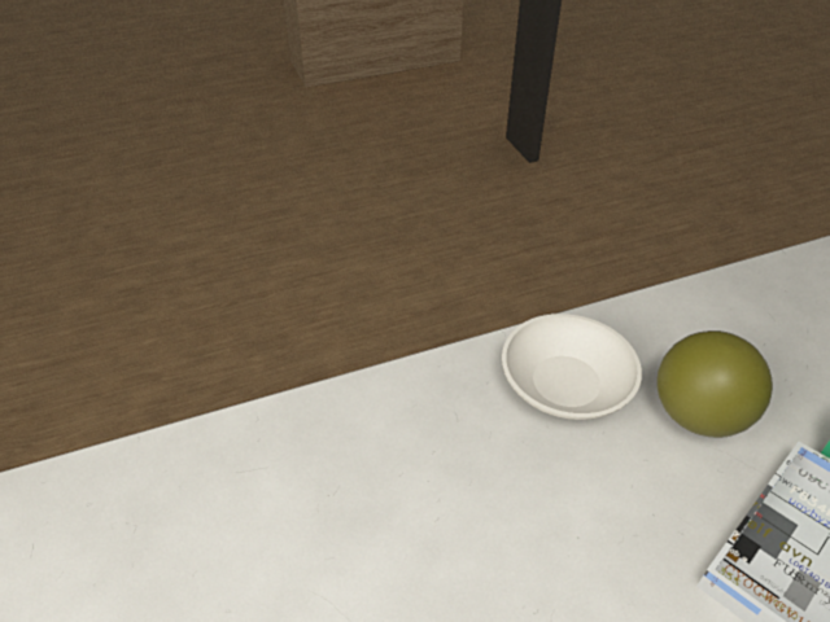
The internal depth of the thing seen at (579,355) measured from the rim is 2 centimetres.
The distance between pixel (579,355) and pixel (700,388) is 10 centimetres.
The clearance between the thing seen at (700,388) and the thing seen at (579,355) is 1 centimetre.
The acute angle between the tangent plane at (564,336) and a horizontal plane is 39°.
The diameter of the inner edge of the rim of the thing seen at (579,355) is 8 centimetres.
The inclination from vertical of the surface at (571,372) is 90°.
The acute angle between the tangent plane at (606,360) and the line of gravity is 55°.
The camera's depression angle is 44°.
